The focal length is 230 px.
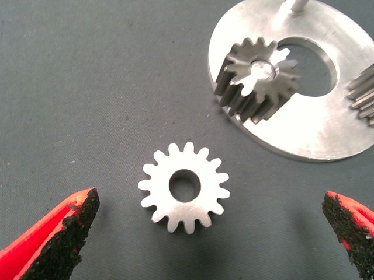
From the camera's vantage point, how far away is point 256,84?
0.12m

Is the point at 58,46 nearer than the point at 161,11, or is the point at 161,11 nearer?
the point at 58,46

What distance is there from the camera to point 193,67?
0.525ft

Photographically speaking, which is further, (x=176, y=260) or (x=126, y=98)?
(x=126, y=98)

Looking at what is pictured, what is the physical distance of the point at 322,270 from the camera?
0.425ft

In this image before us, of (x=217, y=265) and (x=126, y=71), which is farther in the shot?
(x=126, y=71)

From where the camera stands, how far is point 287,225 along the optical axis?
0.14m

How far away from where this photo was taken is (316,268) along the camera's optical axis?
0.425ft

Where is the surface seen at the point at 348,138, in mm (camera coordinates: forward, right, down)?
(150, 105, -3)

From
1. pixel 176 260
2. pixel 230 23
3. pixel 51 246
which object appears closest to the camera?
pixel 51 246

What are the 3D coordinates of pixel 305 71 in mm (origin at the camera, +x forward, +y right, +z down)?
(171, 86, -54)

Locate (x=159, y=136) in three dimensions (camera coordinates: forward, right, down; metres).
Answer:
(0.141, -0.020, -0.004)

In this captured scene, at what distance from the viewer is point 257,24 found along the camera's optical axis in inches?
6.72

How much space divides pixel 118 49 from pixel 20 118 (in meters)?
0.07

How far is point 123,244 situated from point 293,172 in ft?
0.36

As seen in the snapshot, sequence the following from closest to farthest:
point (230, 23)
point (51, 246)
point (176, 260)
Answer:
point (51, 246) < point (176, 260) < point (230, 23)

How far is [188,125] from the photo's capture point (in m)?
0.15

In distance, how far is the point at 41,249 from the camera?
65 millimetres

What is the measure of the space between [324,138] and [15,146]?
189 mm

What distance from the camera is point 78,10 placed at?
16.3cm

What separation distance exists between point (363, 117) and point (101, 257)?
0.18 metres

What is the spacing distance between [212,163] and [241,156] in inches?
1.44

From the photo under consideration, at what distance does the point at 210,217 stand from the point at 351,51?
166 millimetres
